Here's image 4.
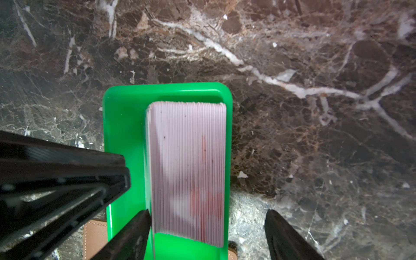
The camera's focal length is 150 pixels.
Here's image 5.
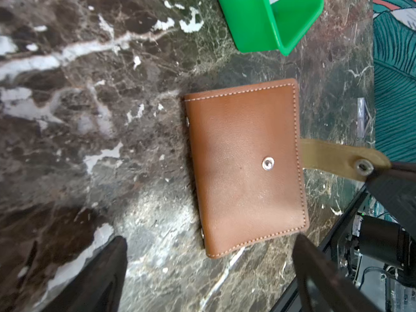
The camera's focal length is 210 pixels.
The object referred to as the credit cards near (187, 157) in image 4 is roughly 82 mm long.
